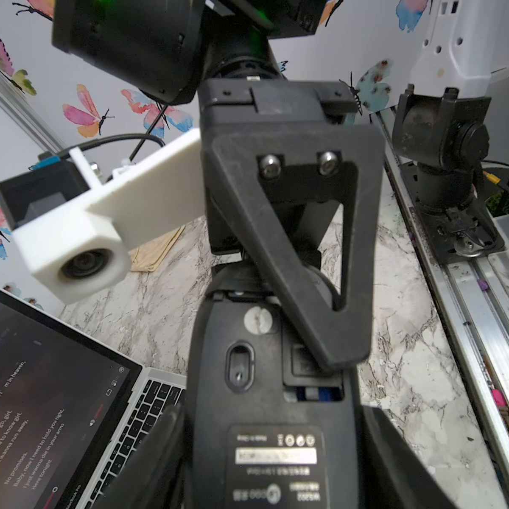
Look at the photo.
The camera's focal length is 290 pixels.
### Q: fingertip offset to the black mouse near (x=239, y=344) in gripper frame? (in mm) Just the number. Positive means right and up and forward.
[-9, 28, 3]

